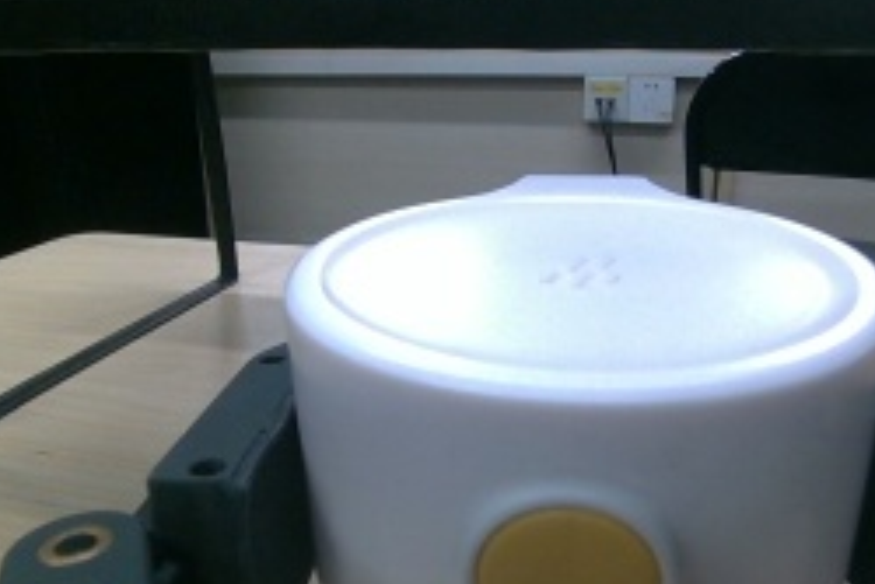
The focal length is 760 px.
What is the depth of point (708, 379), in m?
0.06
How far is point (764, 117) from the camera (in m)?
0.88
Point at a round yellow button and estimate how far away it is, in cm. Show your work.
Pixel: (568, 578)
Edges: (474, 580), (659, 580)
Apparent size = 659 - 474 = 185 px
Real size ≈ 1.6 cm
Distance = focal length · real size / apparent size = 760 · 1.6 / 185 = 6.6 cm
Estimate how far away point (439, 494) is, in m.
0.07
